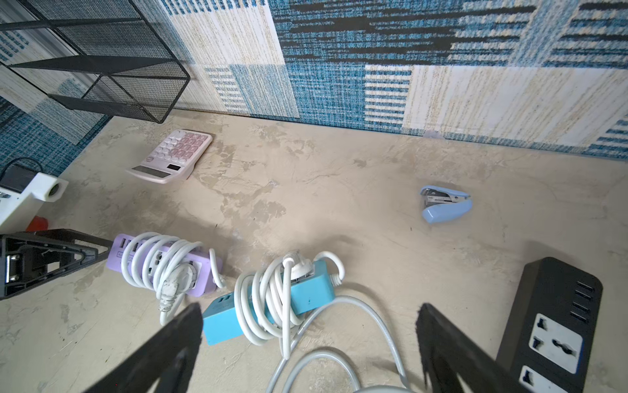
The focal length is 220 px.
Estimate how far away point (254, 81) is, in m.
0.45
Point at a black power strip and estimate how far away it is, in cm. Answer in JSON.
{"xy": [544, 355], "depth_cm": 21.2}
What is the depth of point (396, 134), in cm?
39.9
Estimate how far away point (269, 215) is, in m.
0.38
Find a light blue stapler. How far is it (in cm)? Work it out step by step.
Position in the image: (448, 203)
Endpoints: (445, 188), (448, 220)
Apparent size = sqrt((448 - 445)**2 + (220 - 188)**2) = 32 px
True size ~ 4.2 cm
Depth = focal length * true size / apparent size = 220 * 4.2 / 32 = 28.9 cm
